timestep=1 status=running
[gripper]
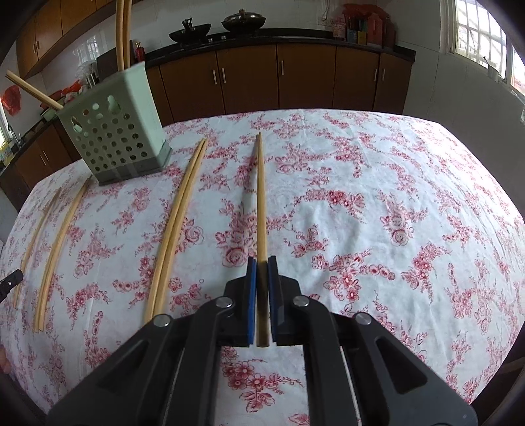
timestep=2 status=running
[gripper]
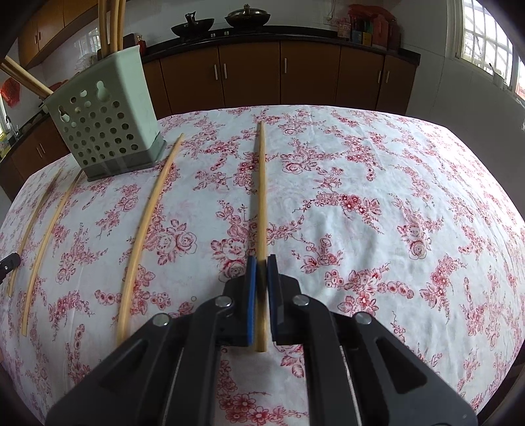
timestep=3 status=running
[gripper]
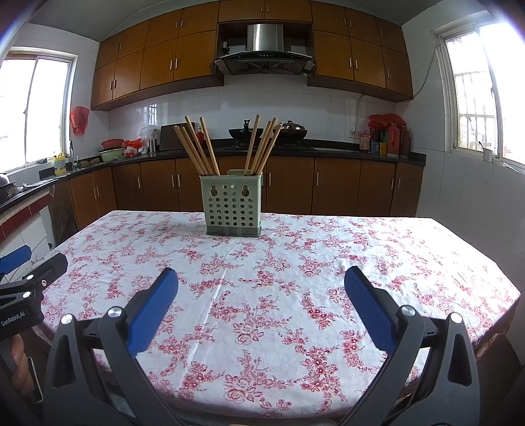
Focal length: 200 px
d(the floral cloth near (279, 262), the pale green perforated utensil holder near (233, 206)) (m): 0.161
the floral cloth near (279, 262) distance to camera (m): 0.369
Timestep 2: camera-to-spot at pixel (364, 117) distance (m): 0.300
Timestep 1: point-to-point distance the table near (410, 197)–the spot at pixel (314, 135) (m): 0.162
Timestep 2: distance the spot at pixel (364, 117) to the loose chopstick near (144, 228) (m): 0.373
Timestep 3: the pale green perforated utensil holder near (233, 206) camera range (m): 0.442
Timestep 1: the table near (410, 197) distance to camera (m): 0.187
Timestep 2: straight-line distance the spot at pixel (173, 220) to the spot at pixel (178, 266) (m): 0.045
